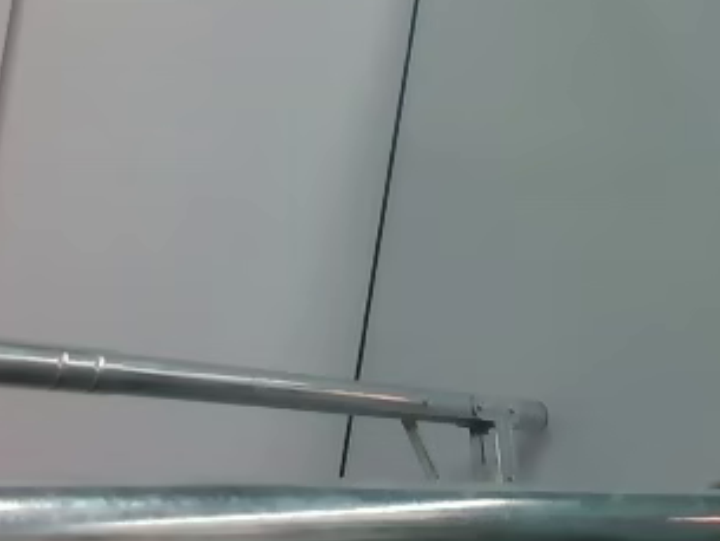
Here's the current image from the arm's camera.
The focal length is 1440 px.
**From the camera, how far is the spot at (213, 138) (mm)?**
1126

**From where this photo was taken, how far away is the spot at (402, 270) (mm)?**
1267

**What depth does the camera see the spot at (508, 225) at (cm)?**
119.9

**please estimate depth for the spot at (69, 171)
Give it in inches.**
40.5

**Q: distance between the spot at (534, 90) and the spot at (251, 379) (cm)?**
41.6

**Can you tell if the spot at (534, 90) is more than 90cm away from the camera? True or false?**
True

